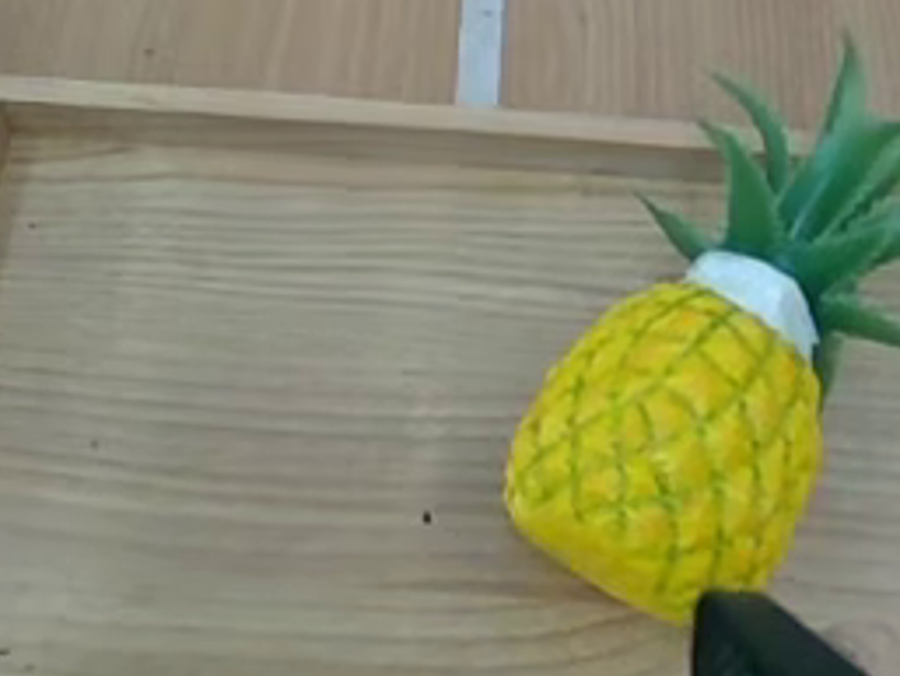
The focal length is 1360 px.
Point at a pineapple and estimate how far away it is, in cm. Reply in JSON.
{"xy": [674, 436], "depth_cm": 25.8}
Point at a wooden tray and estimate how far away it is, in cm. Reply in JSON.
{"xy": [222, 341], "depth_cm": 33.1}
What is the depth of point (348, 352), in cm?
33.0
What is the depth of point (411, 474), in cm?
31.4
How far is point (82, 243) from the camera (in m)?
0.344
